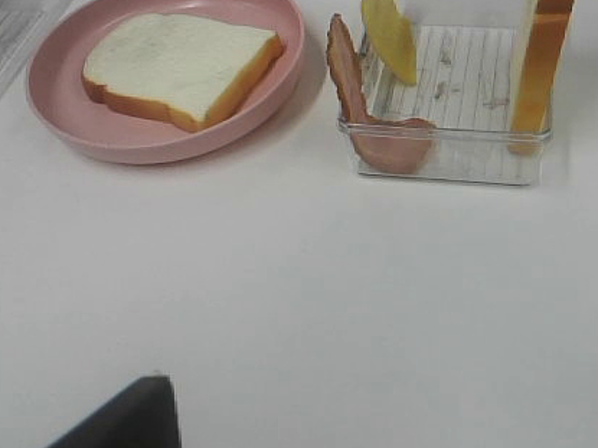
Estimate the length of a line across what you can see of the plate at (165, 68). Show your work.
Real span ≈ 20.0 cm
Edges: (31, 102), (303, 34)
Span in the image = √((303 − 31)² + (102 − 34)²) = 280 px
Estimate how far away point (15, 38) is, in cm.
61.1
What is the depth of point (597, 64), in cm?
54.6
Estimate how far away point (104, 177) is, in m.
0.500
